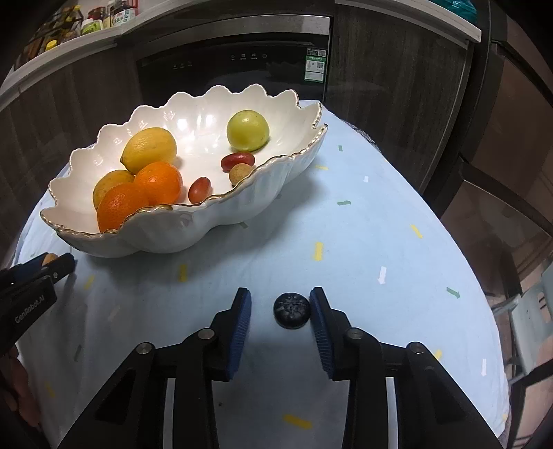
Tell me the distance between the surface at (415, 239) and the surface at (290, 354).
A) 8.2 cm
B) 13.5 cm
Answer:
B
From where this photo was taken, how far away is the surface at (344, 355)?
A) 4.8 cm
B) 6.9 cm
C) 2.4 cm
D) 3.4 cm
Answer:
B
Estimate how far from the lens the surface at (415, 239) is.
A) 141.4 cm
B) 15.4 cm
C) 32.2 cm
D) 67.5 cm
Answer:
B
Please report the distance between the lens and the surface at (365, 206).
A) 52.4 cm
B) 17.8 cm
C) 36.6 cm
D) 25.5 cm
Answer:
B
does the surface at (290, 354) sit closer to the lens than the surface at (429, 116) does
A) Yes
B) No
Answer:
A
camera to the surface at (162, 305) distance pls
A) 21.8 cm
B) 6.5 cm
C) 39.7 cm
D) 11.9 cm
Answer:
D
